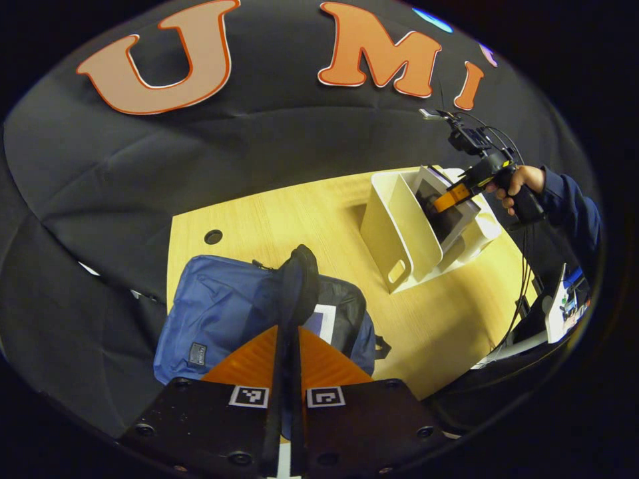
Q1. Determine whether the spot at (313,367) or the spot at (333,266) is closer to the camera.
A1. Comparing the spot at (313,367) and the spot at (333,266), the smaller distance from the camera belongs to the spot at (313,367).

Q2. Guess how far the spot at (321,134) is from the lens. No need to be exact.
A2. The spot at (321,134) has a depth from the camera of 52 cm.

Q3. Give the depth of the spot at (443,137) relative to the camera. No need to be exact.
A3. From where the picture was taken, the spot at (443,137) is about 68 cm away.

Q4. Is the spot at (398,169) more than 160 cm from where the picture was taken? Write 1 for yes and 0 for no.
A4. 0

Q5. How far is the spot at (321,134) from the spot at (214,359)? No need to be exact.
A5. A string stretched from the spot at (321,134) to the spot at (214,359) would measure 64 cm.

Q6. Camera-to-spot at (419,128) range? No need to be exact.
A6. The range from the camera to the spot at (419,128) is 59 cm.

